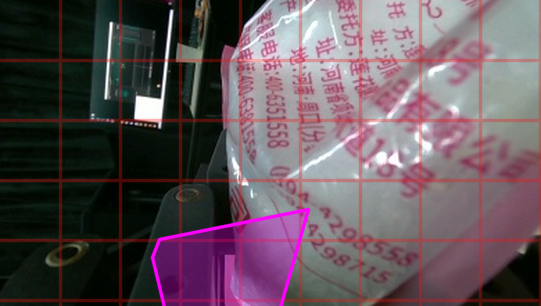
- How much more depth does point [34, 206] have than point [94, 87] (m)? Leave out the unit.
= 0.27
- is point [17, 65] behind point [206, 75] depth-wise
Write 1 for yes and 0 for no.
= 1
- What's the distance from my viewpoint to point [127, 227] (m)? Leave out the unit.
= 1.47
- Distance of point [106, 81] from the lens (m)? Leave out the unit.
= 1.50
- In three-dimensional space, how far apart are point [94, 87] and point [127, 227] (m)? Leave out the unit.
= 0.72
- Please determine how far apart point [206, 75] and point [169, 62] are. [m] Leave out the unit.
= 0.49
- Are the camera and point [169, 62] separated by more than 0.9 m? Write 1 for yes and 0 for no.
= 1
